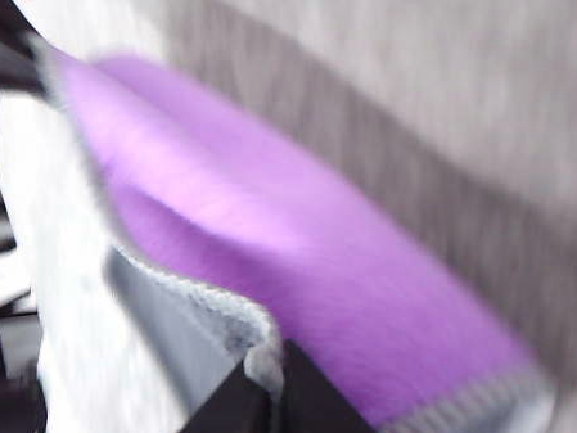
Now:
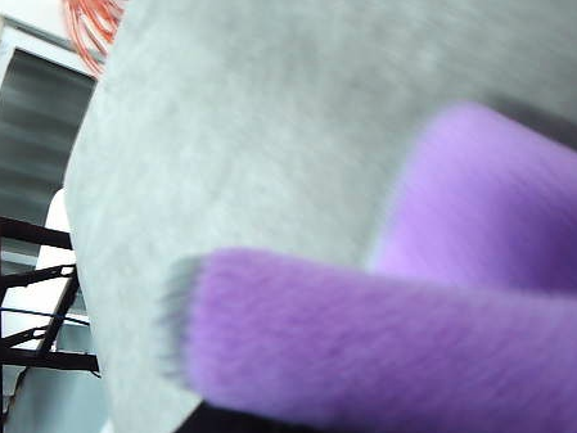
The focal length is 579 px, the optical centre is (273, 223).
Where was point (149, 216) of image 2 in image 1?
[41, 178]
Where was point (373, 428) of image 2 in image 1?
on the gripper
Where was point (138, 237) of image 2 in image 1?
[38, 195]
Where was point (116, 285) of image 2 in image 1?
[33, 235]
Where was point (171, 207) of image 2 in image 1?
[49, 169]
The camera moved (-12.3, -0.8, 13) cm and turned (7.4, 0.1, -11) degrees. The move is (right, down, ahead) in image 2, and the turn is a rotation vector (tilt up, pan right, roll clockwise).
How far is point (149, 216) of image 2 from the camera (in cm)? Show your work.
Same point in image 1: (41, 178)
Lens distortion: small
With the camera's turn undone = (41, 178) rotated by (-7.4, -0.1, 11) degrees = (47, 209)
Shift in x = 47 - 149 = -102 px
Pixels from centre = 47 - 273 = -226 px
Depth = (focal length · move right - pixels from centre · move ahead) / shift = (579 · (-12.3) - (-226) · 13) / (-102) = (-7121.7 - (-2938)) / (-102) = -4183.7 / (-102) = 41.0 cm
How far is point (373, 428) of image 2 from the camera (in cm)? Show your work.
Same point in image 1: it moves with the camera, so can't triangulate
Depth ≈ 7.9 cm
